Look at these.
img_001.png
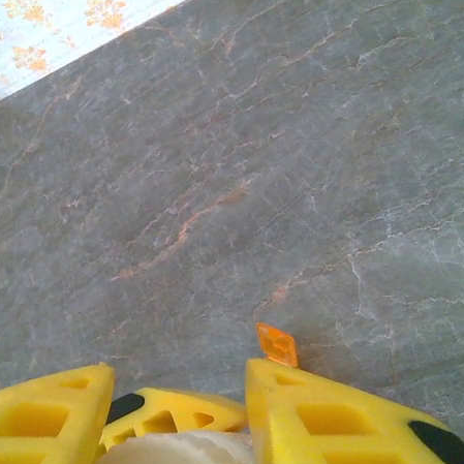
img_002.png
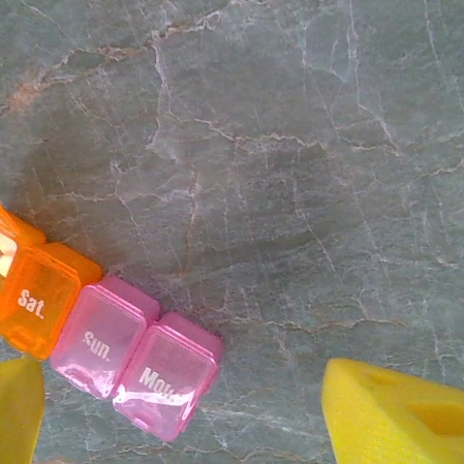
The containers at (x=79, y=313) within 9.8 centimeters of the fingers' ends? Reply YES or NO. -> YES
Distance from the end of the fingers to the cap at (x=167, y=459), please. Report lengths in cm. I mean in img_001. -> 1.8 centimeters
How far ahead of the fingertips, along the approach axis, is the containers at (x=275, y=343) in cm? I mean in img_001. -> 14.7 centimeters
